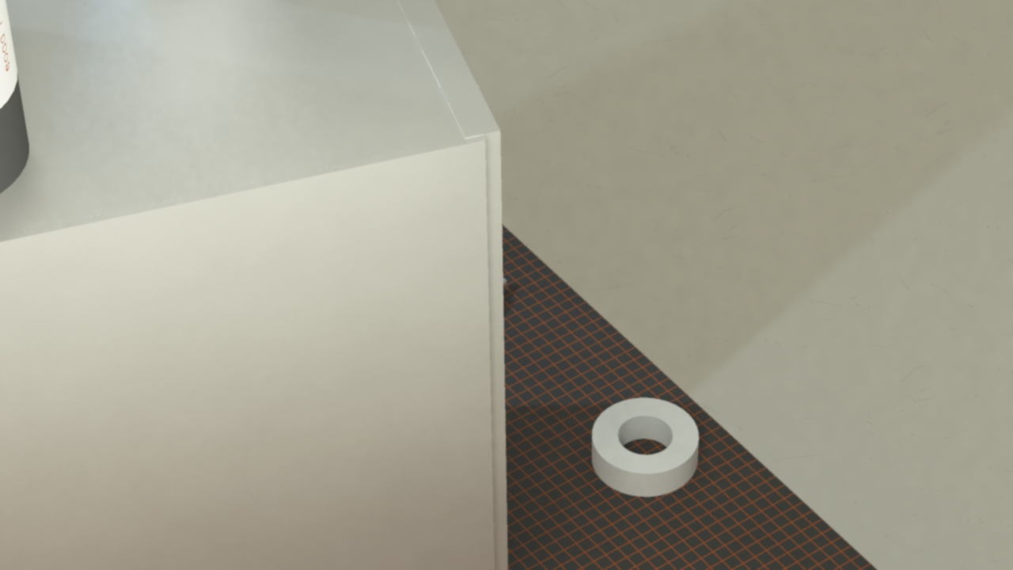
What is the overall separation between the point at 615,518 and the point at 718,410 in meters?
1.414

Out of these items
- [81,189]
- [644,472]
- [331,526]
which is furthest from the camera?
[644,472]

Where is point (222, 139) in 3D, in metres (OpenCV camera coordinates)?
(-0.121, -0.062, 1.169)

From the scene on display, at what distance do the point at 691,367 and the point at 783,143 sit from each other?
0.409 meters

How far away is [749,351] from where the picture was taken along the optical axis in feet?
9.981

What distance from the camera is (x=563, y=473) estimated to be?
1.596 metres

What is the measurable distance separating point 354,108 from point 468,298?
0.104 m

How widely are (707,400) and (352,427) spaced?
1.756 m

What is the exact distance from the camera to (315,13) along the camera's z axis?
123.4cm

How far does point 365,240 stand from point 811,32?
2.353 m

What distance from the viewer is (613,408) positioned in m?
1.608

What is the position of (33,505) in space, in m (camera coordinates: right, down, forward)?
(-0.211, 0.098, 1.224)

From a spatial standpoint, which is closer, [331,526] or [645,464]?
[331,526]

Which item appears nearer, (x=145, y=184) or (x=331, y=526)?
(x=145, y=184)

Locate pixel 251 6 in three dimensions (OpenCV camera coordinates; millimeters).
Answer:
(-115, -126, 1239)

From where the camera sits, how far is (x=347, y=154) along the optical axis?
1.160 metres

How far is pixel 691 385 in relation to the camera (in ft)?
9.853

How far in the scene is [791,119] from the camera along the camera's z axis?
10.973 feet

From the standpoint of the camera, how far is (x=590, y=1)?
3528mm

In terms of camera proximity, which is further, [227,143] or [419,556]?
[419,556]

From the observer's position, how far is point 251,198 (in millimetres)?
1147

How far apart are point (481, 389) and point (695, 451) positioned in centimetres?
34.5

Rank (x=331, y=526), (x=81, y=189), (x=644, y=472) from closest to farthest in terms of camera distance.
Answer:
(x=81, y=189)
(x=331, y=526)
(x=644, y=472)
